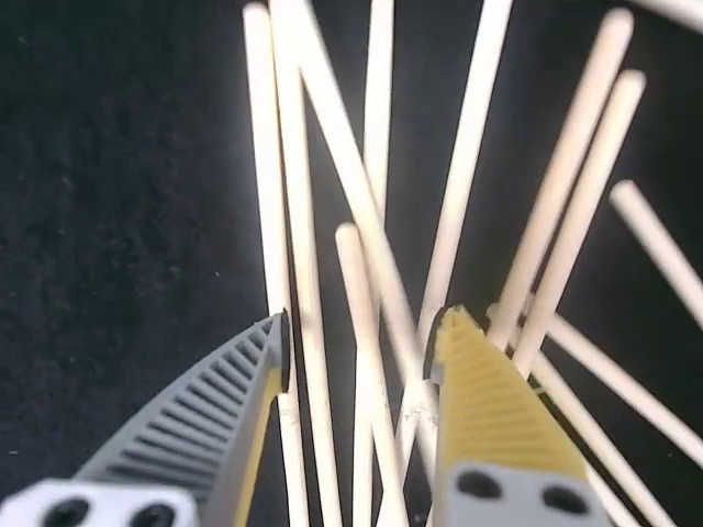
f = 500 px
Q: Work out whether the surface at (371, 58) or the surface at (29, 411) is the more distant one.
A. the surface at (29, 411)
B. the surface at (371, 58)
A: A
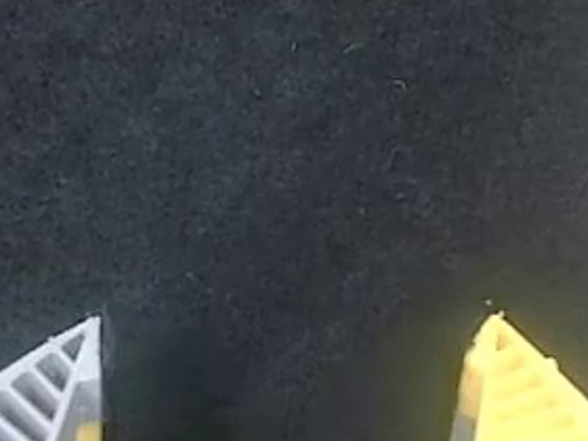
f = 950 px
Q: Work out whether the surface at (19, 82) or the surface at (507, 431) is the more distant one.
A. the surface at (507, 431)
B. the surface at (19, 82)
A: B
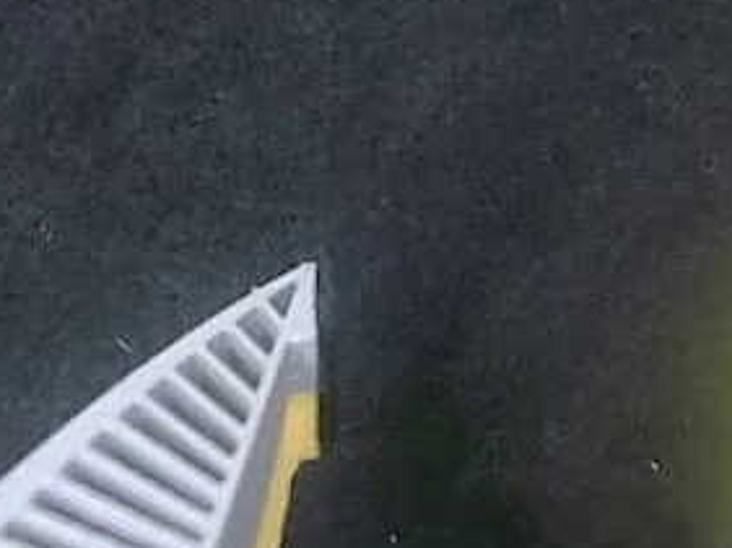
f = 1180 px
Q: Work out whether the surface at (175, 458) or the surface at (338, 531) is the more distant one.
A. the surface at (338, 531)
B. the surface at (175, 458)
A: A
